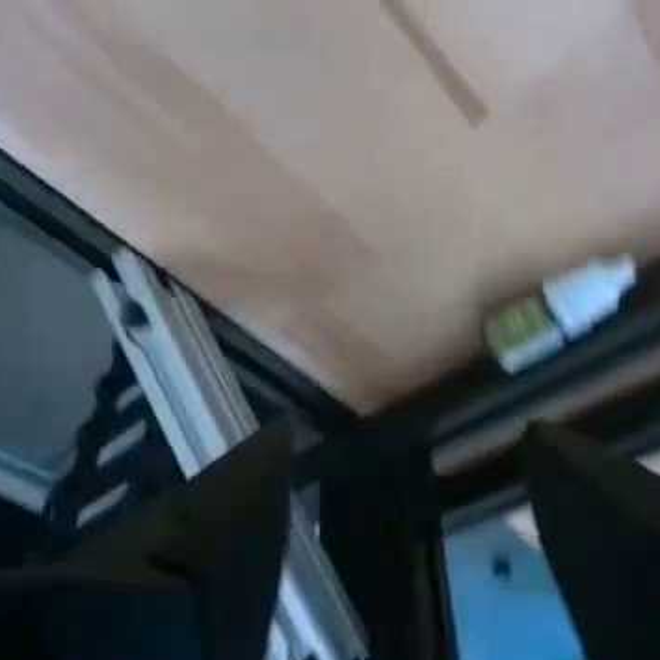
- What's the approach distance from the fingertips to the white cap?
1. 0.82 m 2. 0.08 m 3. 0.17 m 4. 0.38 m
- 2. 0.08 m
- Distance and direction, both horizontal and vertical, from the gripper's aim to the white cap?
1. right 0.06 m and up 0.00 m 2. left 0.06 m and up 0.00 m
- 1. right 0.06 m and up 0.00 m
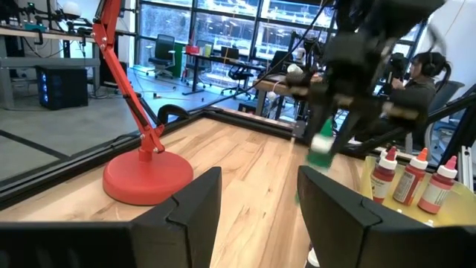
- What's the approach distance from the fingertips to the green bottle at 320,158?
1. 0.06 m 2. 0.03 m 3. 0.20 m 4. 0.11 m
- 3. 0.20 m
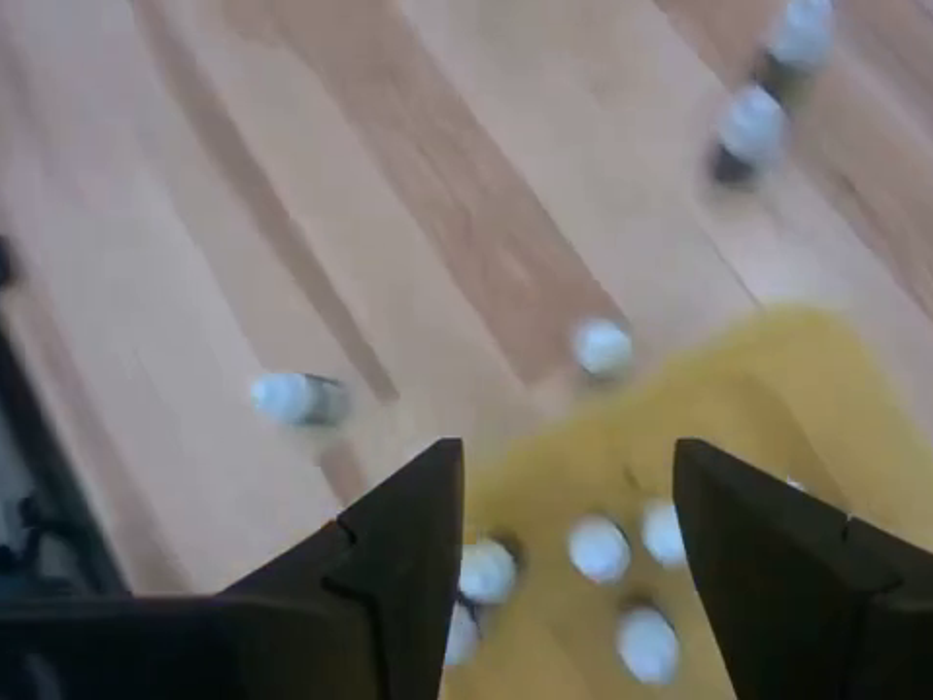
- What's the approach distance from the fingertips to the bottle at 302,399?
1. 0.20 m 2. 0.64 m 3. 0.35 m 4. 0.11 m
- 4. 0.11 m
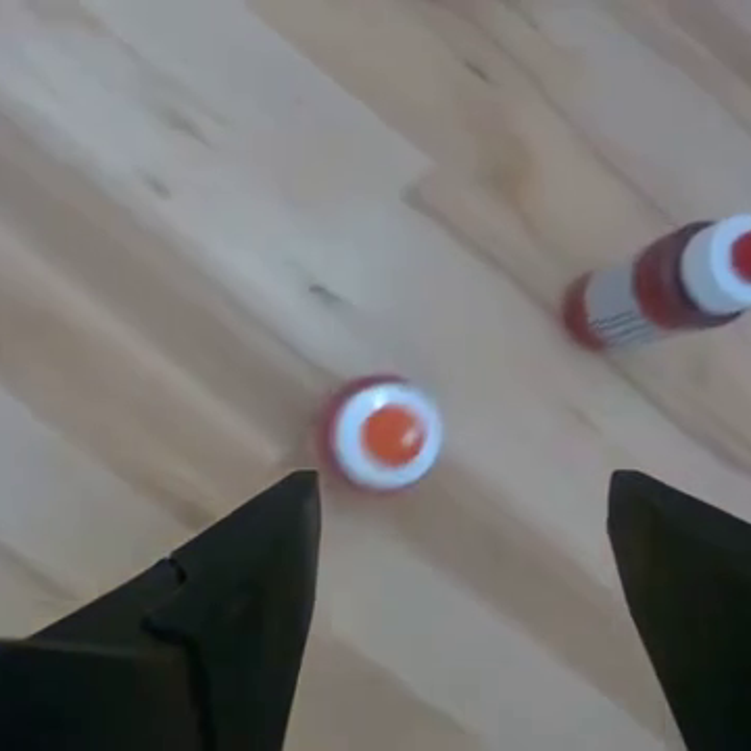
- What's the approach distance from the fingertips to the red-capped bottle?
1. 0.03 m 2. 0.01 m 3. 0.10 m 4. 0.05 m
- 3. 0.10 m
